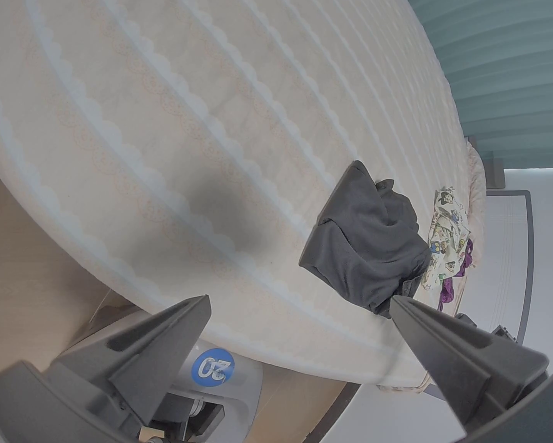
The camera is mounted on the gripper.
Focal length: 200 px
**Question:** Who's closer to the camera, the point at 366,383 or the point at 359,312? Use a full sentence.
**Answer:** Checking the point at 366,383 against the point at 359,312, the one with less depth is the point at 359,312.

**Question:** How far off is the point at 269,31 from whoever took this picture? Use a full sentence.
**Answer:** Measured from the camera, the point at 269,31 is 0.194 metres away.

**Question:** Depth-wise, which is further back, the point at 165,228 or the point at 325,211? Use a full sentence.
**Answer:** Given the point at 165,228 and the point at 325,211, the farther one from the lens is the point at 325,211.

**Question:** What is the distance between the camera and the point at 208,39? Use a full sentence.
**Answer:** The distance between the camera and the point at 208,39 comes out to 0.161 metres.

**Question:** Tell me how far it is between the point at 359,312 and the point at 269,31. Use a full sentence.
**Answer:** Taking depth into account, the point at 359,312 and the point at 269,31 are 0.459 metres apart.

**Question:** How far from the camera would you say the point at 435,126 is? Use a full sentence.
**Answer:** The point at 435,126 lies at roughly 0.521 metres from the camera.

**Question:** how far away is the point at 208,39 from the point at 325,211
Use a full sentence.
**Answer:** The actual distance between the point at 325,211 and the point at 208,39 is close to 0.248 metres.

